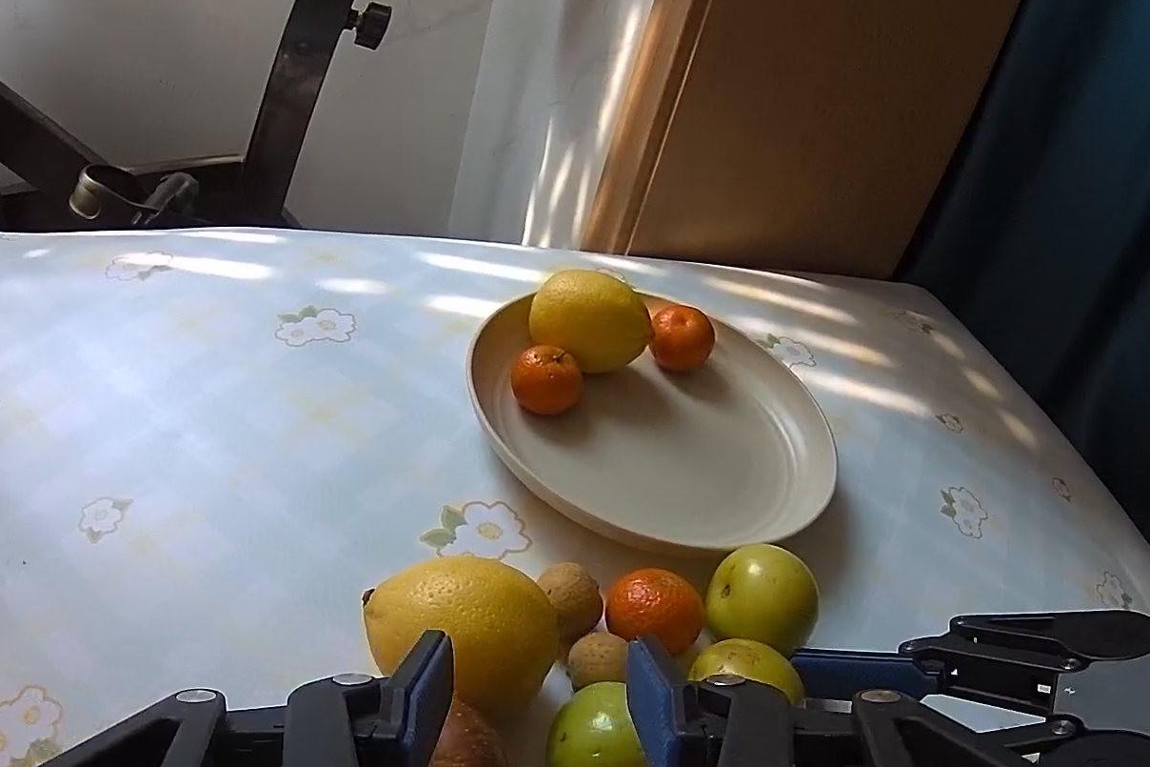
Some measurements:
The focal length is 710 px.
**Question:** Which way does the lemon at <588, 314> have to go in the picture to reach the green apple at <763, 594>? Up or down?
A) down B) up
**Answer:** A

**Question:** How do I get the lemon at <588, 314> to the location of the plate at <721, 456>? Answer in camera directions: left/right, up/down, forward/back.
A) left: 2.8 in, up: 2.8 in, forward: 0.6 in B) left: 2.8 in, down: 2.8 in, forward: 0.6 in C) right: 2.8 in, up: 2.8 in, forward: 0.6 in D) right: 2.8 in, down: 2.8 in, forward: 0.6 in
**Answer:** D

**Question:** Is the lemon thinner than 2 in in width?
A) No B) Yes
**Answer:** A

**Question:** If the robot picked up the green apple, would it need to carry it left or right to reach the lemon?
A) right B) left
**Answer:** B

